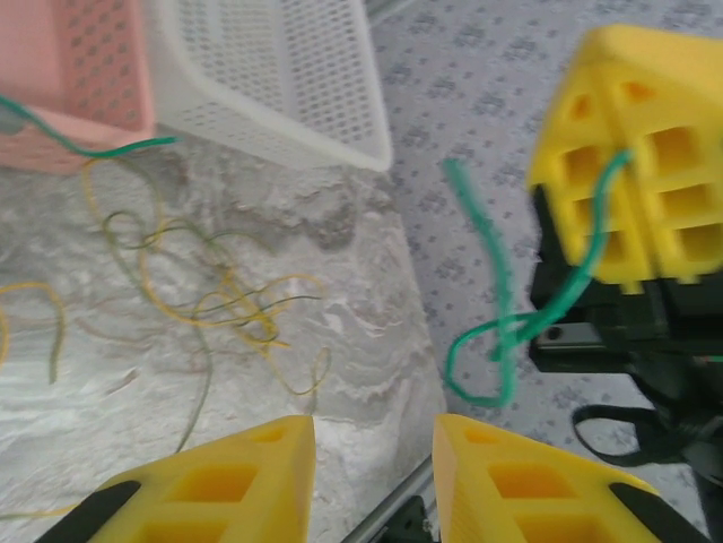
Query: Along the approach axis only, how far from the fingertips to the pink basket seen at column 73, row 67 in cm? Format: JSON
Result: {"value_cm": 24.9}
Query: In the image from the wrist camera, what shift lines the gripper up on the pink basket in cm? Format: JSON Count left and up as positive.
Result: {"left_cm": 19.8, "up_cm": 6.9}
